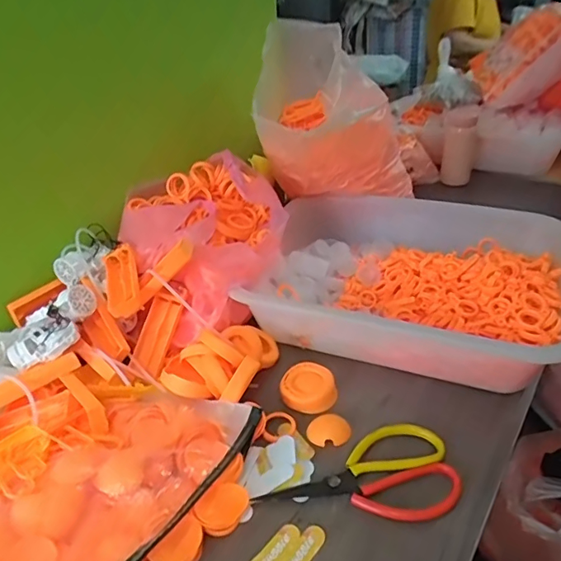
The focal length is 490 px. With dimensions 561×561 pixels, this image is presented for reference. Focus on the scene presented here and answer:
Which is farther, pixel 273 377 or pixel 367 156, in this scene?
pixel 367 156

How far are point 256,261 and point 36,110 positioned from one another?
596mm

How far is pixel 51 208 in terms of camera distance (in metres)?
0.972

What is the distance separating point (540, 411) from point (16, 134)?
1.018m

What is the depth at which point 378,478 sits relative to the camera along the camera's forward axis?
421 mm

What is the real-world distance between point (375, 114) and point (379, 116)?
0.017 m

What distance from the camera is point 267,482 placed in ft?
1.426

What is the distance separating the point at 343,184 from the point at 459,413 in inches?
14.23

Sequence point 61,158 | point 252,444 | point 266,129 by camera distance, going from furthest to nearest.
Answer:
point 61,158 → point 266,129 → point 252,444

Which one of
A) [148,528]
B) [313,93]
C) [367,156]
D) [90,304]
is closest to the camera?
[148,528]

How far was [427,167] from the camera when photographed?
968 millimetres

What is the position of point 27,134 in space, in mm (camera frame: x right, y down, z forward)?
(-471, -273, 904)

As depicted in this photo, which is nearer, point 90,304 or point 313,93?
point 90,304

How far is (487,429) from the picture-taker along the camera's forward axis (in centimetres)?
47.3

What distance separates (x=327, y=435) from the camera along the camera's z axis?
18.28 inches

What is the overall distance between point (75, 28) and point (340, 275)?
593 mm

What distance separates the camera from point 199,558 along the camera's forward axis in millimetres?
384

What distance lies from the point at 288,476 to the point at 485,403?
0.216m

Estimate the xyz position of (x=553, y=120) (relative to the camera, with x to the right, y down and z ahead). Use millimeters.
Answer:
(515, -301, 917)

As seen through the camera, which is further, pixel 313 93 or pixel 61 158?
pixel 61 158

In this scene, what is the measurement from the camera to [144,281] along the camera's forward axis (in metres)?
0.554

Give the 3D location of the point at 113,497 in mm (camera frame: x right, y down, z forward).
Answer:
(-126, 165, 368)

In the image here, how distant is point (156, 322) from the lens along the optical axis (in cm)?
54.7
